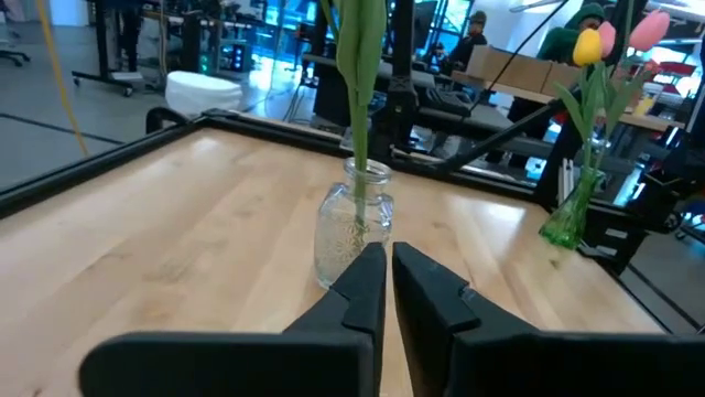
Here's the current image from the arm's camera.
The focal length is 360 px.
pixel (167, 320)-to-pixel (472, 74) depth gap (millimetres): 2153
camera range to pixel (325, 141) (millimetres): 775
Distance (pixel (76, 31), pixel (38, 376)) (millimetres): 6874
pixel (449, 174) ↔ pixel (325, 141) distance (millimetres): 276
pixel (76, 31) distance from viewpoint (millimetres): 5218
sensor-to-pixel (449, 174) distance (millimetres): 761
